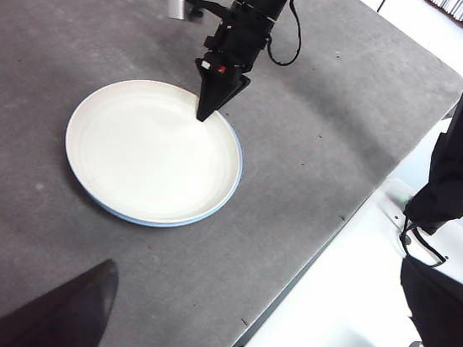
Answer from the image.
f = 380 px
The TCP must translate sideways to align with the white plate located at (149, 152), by 15 cm left.
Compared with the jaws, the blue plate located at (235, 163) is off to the left.
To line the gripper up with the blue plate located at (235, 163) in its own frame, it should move 4 cm left and 10 cm down.
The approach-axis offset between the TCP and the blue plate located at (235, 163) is 41 cm.
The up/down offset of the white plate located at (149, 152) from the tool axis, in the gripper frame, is 8 cm down.
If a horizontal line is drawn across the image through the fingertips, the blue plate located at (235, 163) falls above it.
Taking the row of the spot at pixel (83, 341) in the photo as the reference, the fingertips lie above it.
